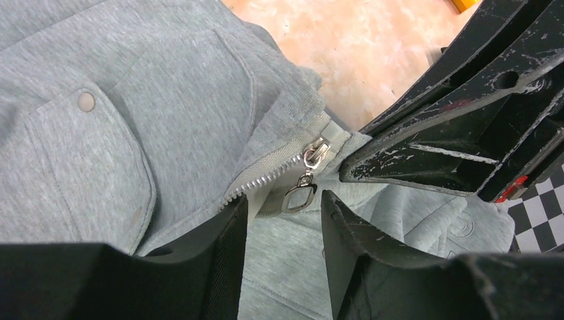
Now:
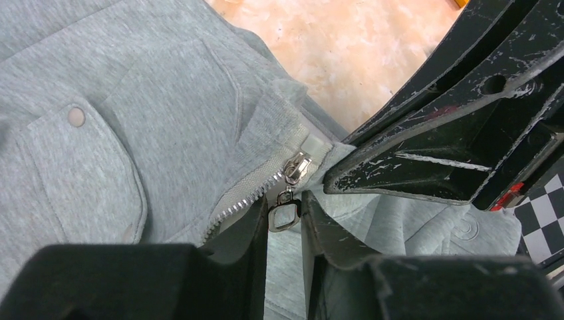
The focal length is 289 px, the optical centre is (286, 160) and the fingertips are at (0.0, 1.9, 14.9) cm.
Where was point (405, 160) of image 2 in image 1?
[418, 151]
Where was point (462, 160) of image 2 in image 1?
[471, 152]
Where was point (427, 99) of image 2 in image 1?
[441, 93]
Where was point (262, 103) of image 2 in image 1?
[288, 88]
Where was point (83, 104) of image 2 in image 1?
[94, 89]
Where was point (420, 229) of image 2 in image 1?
[419, 224]
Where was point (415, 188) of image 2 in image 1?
[424, 179]
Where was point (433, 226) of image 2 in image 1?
[431, 221]
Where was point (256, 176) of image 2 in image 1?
[276, 157]
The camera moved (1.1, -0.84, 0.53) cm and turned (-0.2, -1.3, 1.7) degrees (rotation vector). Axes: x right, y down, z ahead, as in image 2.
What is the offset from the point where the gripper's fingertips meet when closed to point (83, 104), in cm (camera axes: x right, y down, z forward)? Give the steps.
Match in image 1: (94, 89)
Lens distortion: small
Without the rotation = (94, 89) rotated by (0.2, 1.3, -1.7) degrees = (101, 95)
Shift in x = 101 - 83 = 18 px
Pixels from centre = 101 - 286 = -185 px
Depth = (focal length * move right - pixels from centre * move ahead) / shift = (289 * 1.1 - (-185) * 0.53) / 18 = (317.9 - (-98.05)) / 18 = 415.95 / 18 = 23.1 cm
Right of the camera ~ -16.5 cm
Down from the camera ~ -4.5 cm
Offset = (right, down, depth) - fingertips = (-16.5, -4.5, 23.1) - (0.0, 1.9, 14.9) = (-16.5, -6.4, 8.2) cm
Is that point where the fingertips would close? no
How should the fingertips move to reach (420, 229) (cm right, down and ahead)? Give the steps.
Match in image 1: (419, 224)
Lens distortion: small
Without the rotation = (419, 224) rotated by (0.2, 1.3, -1.7) degrees = (429, 220)
Shift in x = 429 - 420 = 9 px, too small to triangulate
Depth ~ 29.0 cm
Right of the camera ~ 13.6 cm
Down from the camera ~ 7.0 cm
Offset = (right, down, depth) - fingertips = (13.6, 7.0, 29.0) - (0.0, 1.9, 14.9) = (13.6, 5.1, 14.1) cm
Is that point where the fingertips would close? no
